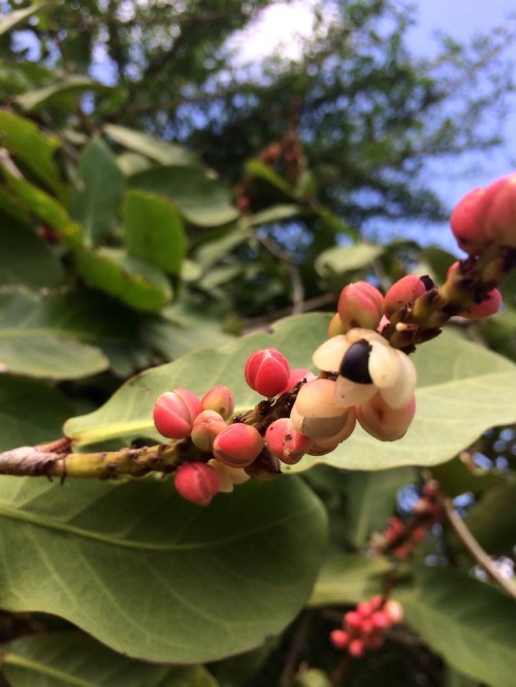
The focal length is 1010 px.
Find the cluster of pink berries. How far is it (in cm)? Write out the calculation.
Location: (366, 625)
Edge pixels: (336, 648), (398, 602)
Apparent size = √((398 - 336)² + (648 - 602)²) = 77 px
True size ≈ 3.1 cm
Depth = focal length × true size / apparent size = 1010 × 3.1 / 77 = 40.7 cm
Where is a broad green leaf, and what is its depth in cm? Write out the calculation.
Location: (190, 193)
Edge pixels: (134, 174), (237, 215)
Apparent size = √((237 - 134)² + (215 - 174)²) = 111 px
True size ≈ 5.6 cm
Depth = focal length × true size / apparent size = 1010 × 5.6 / 111 = 51.0 cm
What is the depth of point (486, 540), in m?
0.446
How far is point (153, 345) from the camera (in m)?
0.407
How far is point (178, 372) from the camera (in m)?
0.298
